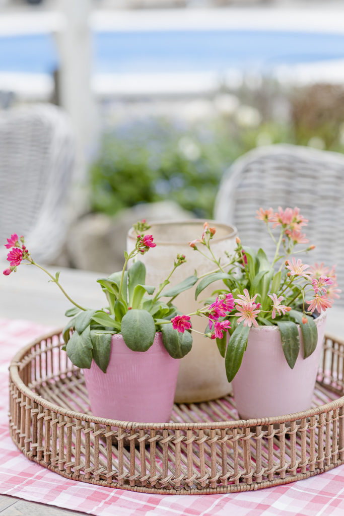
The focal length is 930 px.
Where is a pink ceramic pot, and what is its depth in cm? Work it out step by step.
Pixel: (275, 375)
Edges: (243, 418), (322, 313)
Apparent span = √((322 - 243)² + (418 - 313)²) = 131 px
Real span ≈ 14.9 cm
Depth = focal length · real span / apparent span = 930 · 14.9 / 131 = 105.8 cm
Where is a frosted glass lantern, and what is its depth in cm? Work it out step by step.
Pixel: (159, 267)
Edges: (178, 220), (206, 399)
Apparent span = √((206 - 178)² + (399 - 220)²) = 181 px
Real span ≈ 22.5 cm
Depth = focal length · real span / apparent span = 930 · 22.5 / 181 = 115.6 cm
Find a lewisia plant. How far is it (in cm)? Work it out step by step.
Pixel: (266, 289)
Edges: (226, 371), (306, 219)
Apparent span = √((306 - 226)² + (371 - 219)²) = 172 px
Real span ≈ 19.7 cm
Depth = focal length · real span / apparent span = 930 · 19.7 / 172 = 106.5 cm
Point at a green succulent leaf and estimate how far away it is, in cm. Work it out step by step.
Pixel: (235, 350)
Edges: (228, 381), (243, 322)
Apparent span = √((243 - 228)² + (381 - 322)²) = 61 px
Real span ≈ 6.6 cm
Depth = focal length · real span / apparent span = 930 · 6.6 / 61 = 100.6 cm
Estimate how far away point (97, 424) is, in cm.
98.3
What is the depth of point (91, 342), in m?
1.008
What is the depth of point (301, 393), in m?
1.063
